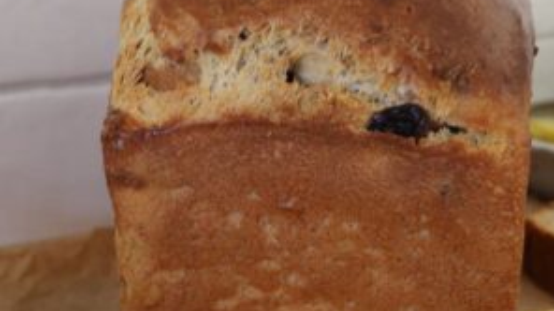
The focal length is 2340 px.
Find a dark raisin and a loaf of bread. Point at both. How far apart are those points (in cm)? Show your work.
Dark raisin: at (403, 120), depth ~ 61.4 cm
Loaf of bread: at (322, 173), depth ~ 61.6 cm
Offset in the image plane ~ 2.5 cm
Depth offset = 61.6 - 61.4 = 0.2 cm
Distance = sqrt(offset in the image plane**2 + depth offset**2) = sqrt(2.5**2 + 0.2**2) = 2.5 cm
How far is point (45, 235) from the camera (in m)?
0.806
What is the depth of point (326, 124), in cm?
61.4
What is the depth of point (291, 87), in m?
0.618
